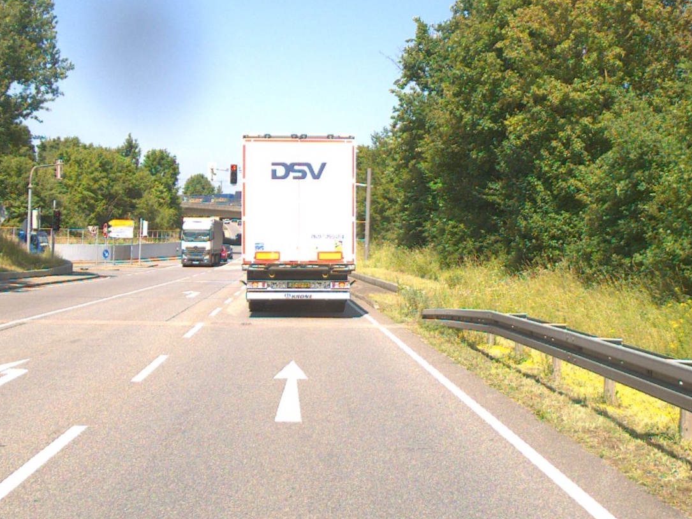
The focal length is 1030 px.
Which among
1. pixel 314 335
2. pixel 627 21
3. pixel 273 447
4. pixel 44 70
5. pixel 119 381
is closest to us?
pixel 273 447

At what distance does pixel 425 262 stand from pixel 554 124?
13.9 meters

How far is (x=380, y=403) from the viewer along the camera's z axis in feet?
34.1

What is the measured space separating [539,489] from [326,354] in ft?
28.0

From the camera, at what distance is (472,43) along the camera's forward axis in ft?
130

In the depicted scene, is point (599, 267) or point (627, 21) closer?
point (599, 267)

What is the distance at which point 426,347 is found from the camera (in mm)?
16253

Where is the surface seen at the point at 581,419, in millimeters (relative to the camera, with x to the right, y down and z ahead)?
(2091, 1357, 9209)

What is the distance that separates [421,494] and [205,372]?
22.2 feet

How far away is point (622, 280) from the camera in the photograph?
21698mm

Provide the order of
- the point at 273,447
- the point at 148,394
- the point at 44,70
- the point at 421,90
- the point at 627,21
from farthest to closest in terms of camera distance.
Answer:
1. the point at 421,90
2. the point at 44,70
3. the point at 627,21
4. the point at 148,394
5. the point at 273,447

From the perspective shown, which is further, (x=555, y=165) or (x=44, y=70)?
(x=44, y=70)

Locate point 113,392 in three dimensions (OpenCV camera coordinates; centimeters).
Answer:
(-246, 135, 1089)

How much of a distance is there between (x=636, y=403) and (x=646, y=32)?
68.6ft

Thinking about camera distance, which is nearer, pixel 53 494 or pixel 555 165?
pixel 53 494

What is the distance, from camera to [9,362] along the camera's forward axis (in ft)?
44.2

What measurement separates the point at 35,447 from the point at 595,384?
647 cm

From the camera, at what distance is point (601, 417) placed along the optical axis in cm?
918

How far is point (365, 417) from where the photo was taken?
9536 millimetres

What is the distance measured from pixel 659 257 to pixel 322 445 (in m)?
11.9

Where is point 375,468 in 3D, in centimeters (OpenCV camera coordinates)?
(21, 141, 734)

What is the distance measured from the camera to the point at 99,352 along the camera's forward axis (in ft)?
48.5

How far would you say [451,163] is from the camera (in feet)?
134
